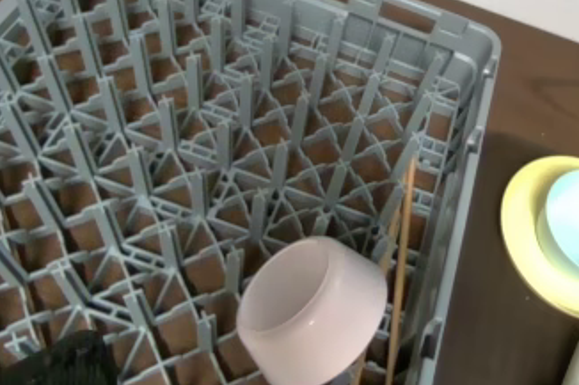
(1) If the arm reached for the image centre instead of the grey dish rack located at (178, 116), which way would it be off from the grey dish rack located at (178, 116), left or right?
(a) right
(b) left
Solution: a
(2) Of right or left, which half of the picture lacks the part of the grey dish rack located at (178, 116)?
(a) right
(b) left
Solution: a
